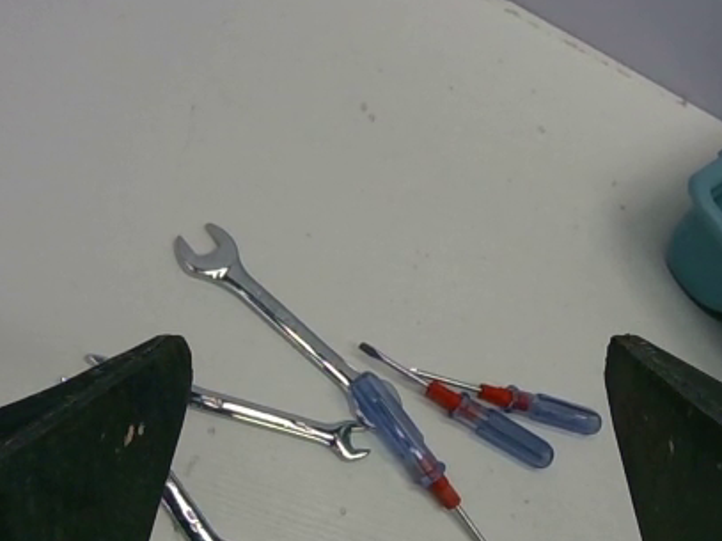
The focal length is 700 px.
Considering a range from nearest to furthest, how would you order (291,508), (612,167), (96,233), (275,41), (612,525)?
(291,508), (96,233), (612,525), (275,41), (612,167)

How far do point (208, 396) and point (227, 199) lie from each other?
0.460 ft

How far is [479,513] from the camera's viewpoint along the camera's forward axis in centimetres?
44.8

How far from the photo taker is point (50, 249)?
16.77 inches

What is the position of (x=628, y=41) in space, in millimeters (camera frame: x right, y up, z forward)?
(289, 247, 723)

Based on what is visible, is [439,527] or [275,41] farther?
[275,41]

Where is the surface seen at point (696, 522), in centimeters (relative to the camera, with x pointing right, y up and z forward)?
(5.0, -3.7, 9.8)

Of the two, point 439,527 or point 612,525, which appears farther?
point 612,525

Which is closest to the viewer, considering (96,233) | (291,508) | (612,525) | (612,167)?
(291,508)

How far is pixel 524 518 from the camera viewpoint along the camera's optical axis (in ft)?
1.501

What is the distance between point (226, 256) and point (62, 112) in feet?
0.465

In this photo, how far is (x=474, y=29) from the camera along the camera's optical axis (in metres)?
0.670

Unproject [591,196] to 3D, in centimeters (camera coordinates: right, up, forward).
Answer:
(21.5, 6.9, 62.8)

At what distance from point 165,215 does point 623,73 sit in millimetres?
530

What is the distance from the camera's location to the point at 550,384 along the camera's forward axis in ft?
1.690

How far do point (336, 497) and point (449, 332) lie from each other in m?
0.147

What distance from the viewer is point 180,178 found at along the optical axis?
0.478 meters

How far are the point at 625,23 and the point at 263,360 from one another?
534 millimetres

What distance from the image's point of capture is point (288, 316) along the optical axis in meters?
0.459

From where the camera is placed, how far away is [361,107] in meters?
0.568

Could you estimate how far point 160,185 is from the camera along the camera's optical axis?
18.52 inches

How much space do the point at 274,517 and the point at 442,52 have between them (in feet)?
1.427

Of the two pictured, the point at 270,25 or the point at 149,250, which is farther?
the point at 270,25
